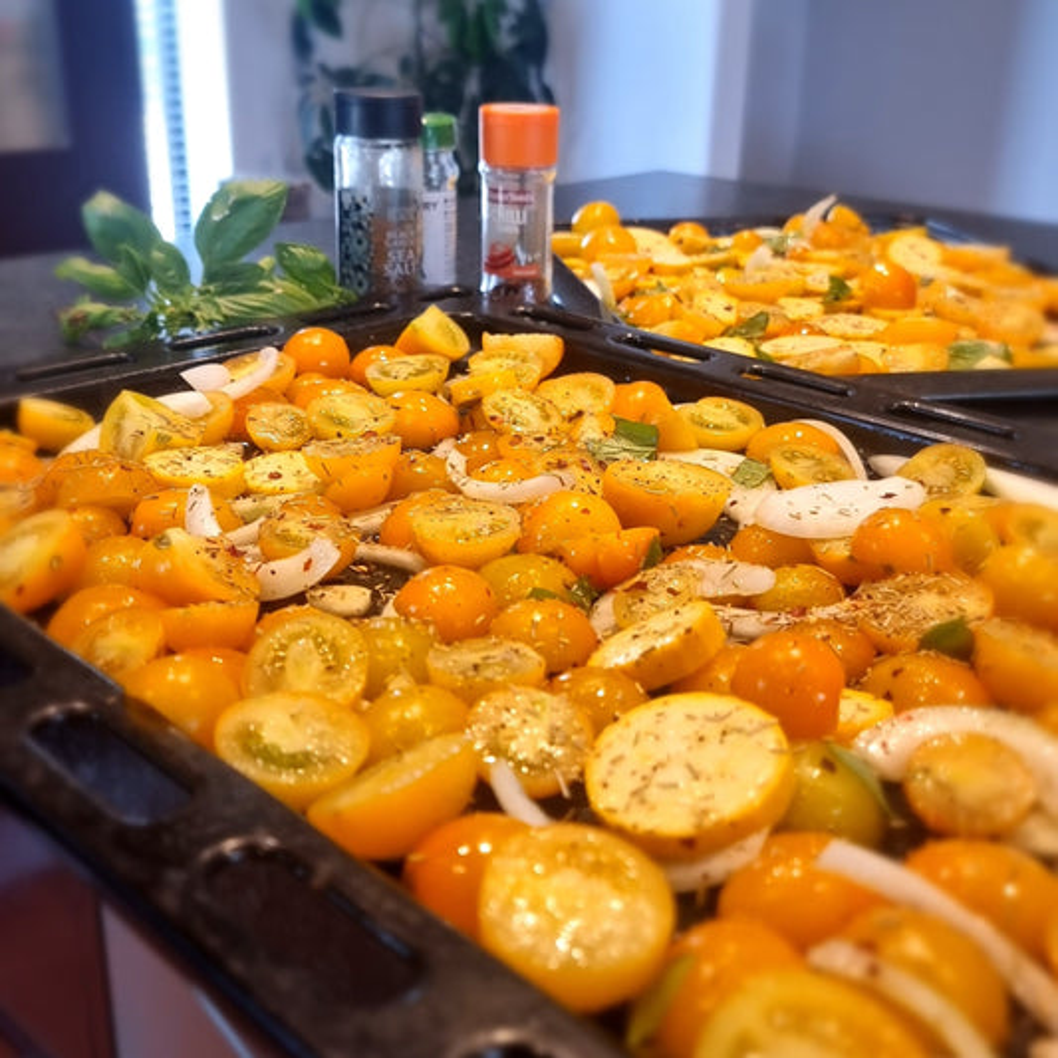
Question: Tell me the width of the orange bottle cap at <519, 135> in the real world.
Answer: 0.045 meters wide.

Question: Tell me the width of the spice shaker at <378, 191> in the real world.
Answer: 0.050 meters wide.

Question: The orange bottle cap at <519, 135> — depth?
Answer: Around 1.105 meters.

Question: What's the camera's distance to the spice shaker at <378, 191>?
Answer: The spice shaker at <378, 191> sits about 1.130 meters away.

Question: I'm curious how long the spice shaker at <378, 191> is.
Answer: Looks like 0.123 meters.

